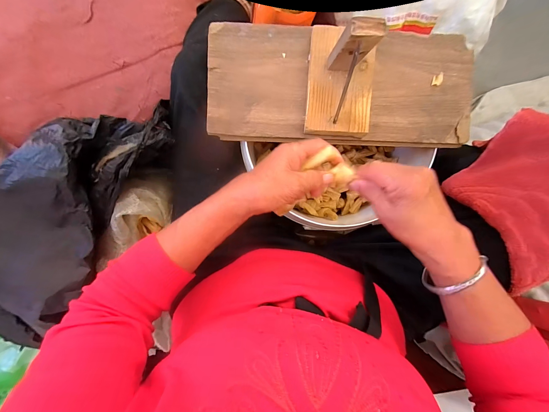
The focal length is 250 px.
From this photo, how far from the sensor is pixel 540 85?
0.668 meters

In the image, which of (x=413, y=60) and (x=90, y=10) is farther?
(x=90, y=10)

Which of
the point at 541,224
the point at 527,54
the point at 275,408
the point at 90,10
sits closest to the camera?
the point at 275,408

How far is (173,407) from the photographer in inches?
6.85

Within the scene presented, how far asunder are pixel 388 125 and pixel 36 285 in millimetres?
575

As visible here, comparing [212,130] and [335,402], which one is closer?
[335,402]

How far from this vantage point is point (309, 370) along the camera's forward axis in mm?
195

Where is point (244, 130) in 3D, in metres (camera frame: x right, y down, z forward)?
(-0.044, -0.111, 0.360)

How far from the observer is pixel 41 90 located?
0.436 m

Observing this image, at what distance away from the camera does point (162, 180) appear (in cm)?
46.8

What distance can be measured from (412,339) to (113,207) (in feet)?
2.495

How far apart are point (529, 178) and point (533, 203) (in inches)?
1.56

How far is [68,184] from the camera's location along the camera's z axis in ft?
1.101

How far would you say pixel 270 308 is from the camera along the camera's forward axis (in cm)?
25.8

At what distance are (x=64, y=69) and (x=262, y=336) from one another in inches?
22.01

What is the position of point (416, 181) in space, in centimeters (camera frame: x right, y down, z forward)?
(13.7, -2.3, 23.6)

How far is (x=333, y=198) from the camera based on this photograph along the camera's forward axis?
0.447m

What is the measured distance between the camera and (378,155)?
494 millimetres

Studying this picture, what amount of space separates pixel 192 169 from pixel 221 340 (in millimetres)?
265

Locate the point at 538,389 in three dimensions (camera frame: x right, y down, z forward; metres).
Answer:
(0.243, 0.169, 0.227)

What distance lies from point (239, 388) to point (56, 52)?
1.941 ft

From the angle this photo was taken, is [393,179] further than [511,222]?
No

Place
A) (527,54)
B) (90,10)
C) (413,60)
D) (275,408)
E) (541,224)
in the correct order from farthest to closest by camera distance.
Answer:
(527,54) > (90,10) > (413,60) > (541,224) > (275,408)
